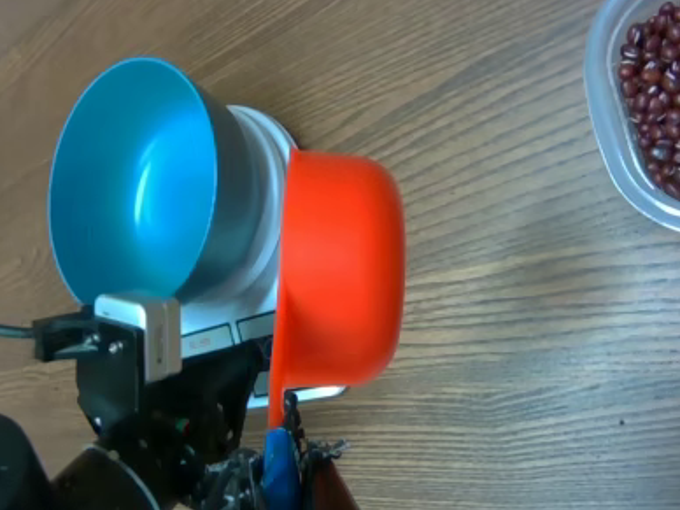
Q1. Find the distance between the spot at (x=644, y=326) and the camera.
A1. It's roughly 28.9 centimetres from the lens.

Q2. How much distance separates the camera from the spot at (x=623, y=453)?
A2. Close to 28.9 centimetres.

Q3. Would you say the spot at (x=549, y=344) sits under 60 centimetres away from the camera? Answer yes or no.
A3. yes

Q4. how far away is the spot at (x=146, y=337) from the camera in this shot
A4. Estimated at 26.5 centimetres.

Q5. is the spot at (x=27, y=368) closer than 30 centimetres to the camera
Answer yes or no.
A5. no

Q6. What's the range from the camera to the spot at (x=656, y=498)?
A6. Close to 28.0 centimetres.

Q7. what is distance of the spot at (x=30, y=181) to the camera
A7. 59.5 centimetres or so.

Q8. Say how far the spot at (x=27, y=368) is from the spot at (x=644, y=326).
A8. Close to 56.5 centimetres.

